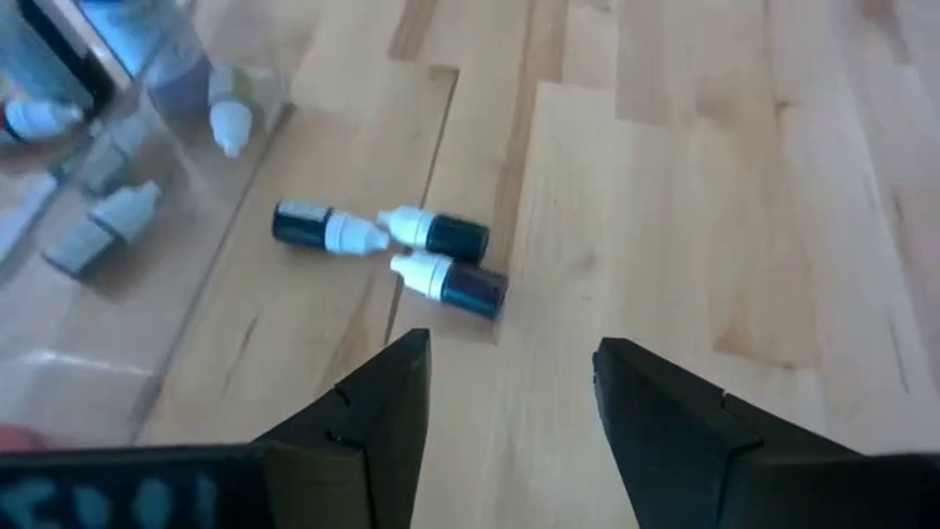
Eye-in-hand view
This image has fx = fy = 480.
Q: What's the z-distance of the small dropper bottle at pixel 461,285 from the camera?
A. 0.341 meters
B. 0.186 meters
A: B. 0.186 meters
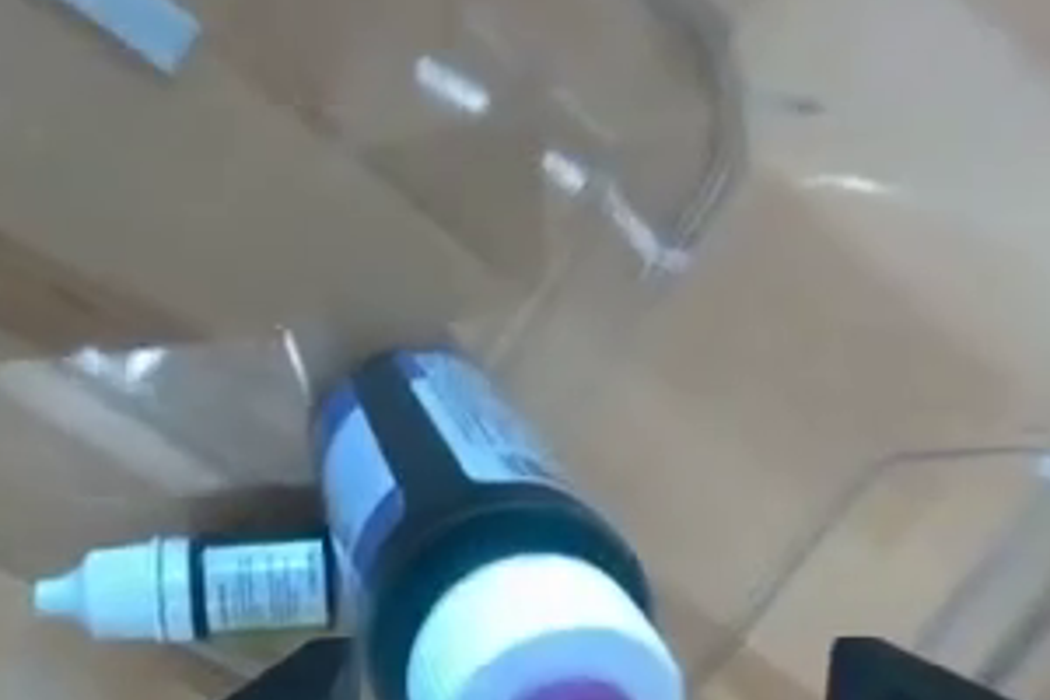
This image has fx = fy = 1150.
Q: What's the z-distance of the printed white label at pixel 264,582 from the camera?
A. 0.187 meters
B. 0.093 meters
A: A. 0.187 meters
